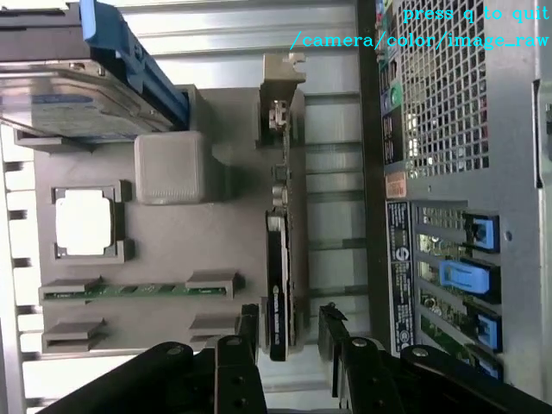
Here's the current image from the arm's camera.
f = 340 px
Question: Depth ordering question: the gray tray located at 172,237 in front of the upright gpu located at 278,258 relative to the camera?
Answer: Nope.

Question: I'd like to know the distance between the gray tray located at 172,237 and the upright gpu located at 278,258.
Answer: Around 11.2 cm.

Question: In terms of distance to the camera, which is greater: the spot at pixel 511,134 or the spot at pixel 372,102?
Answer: The spot at pixel 372,102.

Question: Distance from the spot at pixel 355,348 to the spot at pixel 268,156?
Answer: Around 19.4 cm.

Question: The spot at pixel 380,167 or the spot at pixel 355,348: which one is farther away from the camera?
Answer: The spot at pixel 380,167.

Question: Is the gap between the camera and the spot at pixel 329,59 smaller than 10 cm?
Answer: Nope.

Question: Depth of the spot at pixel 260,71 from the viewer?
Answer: Around 27.7 cm.

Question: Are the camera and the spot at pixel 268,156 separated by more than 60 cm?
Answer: Nope.

